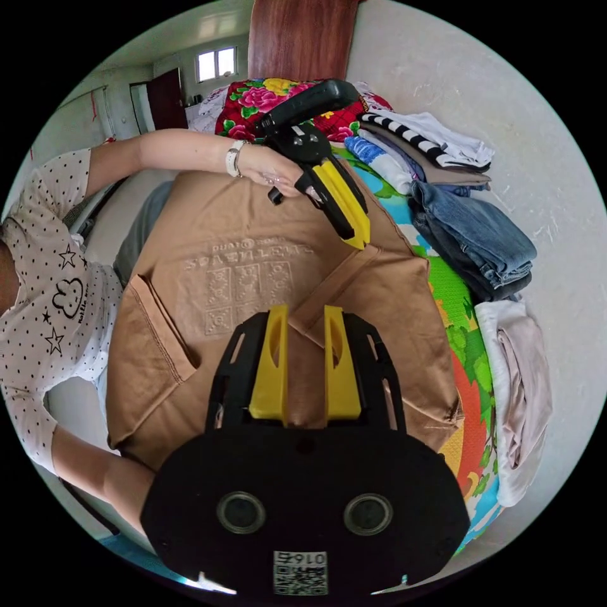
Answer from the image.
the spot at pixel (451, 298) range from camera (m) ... 0.284
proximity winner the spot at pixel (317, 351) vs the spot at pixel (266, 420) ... spot at pixel (266, 420)
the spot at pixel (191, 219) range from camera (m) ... 0.323
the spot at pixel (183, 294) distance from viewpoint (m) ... 0.241
